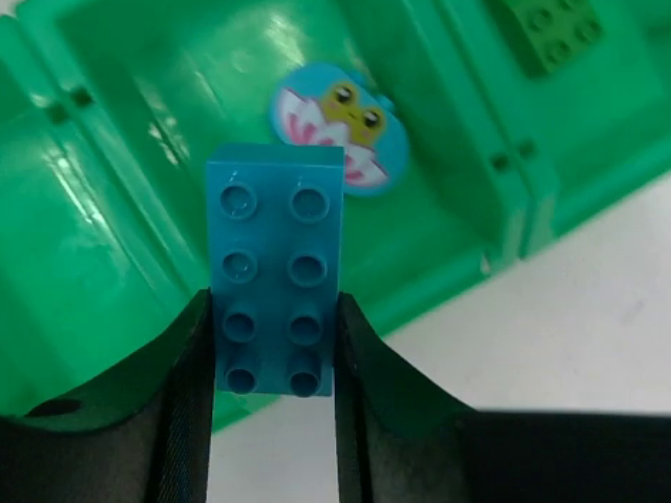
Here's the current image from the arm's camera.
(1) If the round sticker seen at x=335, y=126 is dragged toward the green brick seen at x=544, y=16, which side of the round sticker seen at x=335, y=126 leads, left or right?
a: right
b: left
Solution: a
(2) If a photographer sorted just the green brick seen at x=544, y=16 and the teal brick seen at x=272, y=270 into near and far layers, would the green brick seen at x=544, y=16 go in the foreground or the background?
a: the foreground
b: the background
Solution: b
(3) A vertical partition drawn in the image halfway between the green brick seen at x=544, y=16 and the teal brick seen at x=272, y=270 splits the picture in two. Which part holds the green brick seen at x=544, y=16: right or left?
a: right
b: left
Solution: a
